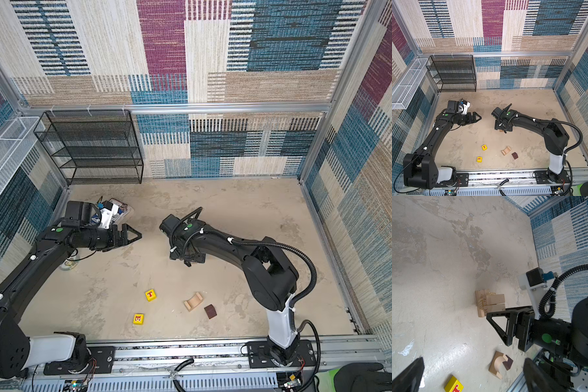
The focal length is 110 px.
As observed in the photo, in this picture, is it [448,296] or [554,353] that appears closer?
[554,353]

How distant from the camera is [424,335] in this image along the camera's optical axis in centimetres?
21.4

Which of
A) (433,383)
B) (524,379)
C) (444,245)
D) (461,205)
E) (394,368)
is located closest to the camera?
(394,368)

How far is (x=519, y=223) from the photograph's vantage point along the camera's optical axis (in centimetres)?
61.1

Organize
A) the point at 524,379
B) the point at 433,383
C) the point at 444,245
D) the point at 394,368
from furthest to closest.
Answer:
the point at 524,379 → the point at 444,245 → the point at 433,383 → the point at 394,368

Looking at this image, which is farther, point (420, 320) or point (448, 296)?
point (448, 296)

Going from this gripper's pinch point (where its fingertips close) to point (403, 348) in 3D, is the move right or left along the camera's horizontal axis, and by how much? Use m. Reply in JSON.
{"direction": "left", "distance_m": 0.146}

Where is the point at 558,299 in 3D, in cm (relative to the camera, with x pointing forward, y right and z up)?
(74.8, 41.1, -2.9)

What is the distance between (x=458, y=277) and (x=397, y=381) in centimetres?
25.1

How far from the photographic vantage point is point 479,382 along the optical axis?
31.2 centimetres

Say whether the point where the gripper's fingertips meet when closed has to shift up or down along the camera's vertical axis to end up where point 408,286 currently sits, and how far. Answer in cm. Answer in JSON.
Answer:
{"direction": "up", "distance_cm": 6.2}

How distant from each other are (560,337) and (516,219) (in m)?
0.585

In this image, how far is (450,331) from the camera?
261 mm

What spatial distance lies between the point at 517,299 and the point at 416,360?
460 mm

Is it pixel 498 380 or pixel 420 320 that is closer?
pixel 420 320

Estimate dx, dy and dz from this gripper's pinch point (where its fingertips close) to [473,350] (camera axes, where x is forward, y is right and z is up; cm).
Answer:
(21.2, -3.2, -9.9)

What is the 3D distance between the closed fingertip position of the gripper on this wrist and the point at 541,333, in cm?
16.2

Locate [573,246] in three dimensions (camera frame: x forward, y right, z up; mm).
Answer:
(666, 444, 246)

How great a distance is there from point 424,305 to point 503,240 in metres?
0.402

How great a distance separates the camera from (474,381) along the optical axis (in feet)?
0.976

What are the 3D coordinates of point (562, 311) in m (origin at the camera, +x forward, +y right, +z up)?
(0.744, 0.430, -0.098)

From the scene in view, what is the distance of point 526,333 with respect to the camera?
0.209 meters

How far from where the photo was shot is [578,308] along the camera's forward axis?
151 millimetres

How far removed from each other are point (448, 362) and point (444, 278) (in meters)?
0.189

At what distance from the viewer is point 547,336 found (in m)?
0.211

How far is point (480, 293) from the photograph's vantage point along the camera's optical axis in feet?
1.067

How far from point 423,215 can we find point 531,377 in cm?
33.0
